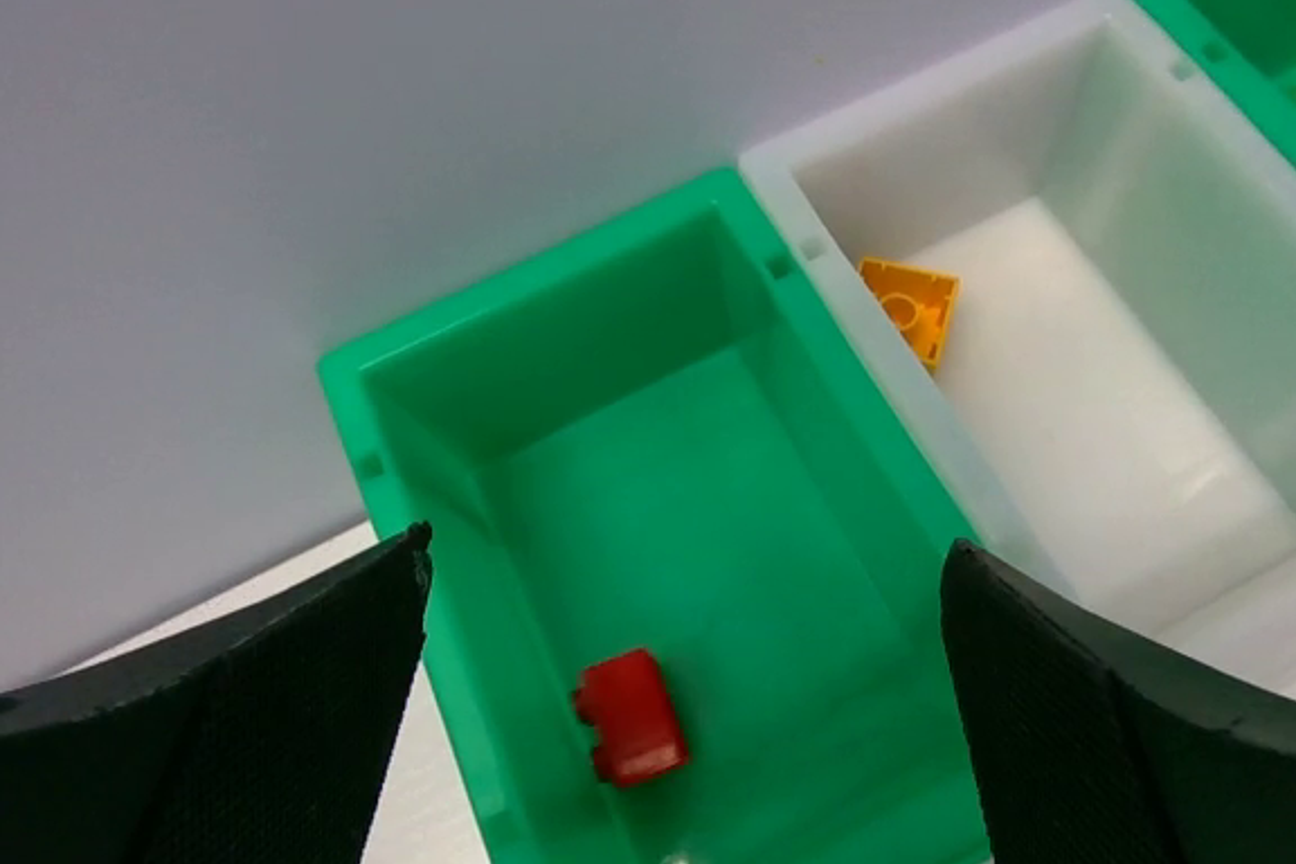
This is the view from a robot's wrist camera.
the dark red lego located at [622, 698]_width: 0.021 m
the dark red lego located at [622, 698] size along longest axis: 0.032 m
